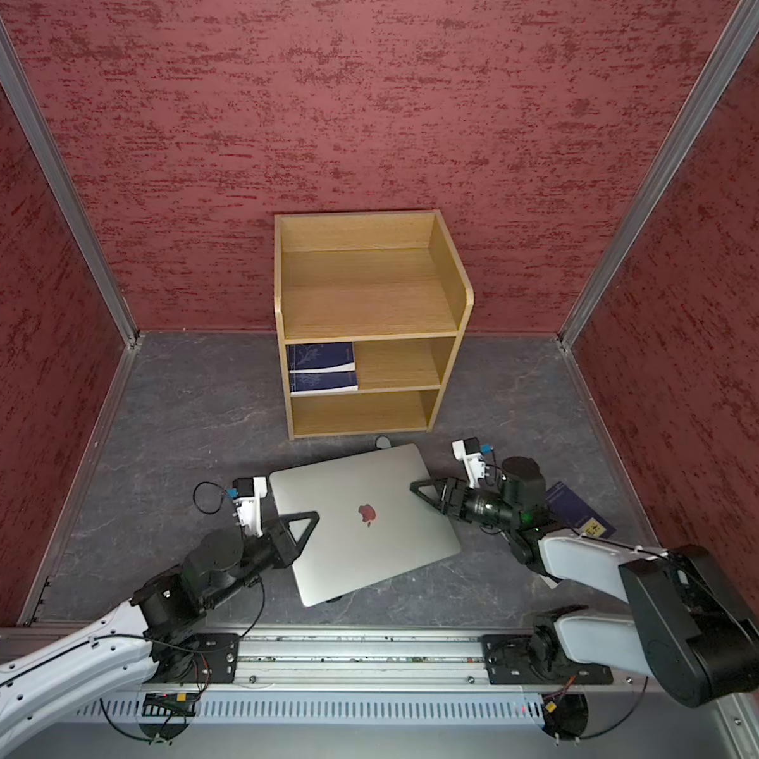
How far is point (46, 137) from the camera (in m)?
0.857
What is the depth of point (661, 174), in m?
0.903
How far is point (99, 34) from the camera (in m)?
0.744
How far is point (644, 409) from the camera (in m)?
0.976
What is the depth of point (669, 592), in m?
0.452
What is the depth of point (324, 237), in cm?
90.6
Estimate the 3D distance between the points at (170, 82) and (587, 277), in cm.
100.7
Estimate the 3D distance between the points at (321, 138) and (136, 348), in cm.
72.2
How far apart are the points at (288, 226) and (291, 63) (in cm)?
26.3
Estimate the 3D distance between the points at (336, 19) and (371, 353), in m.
0.563
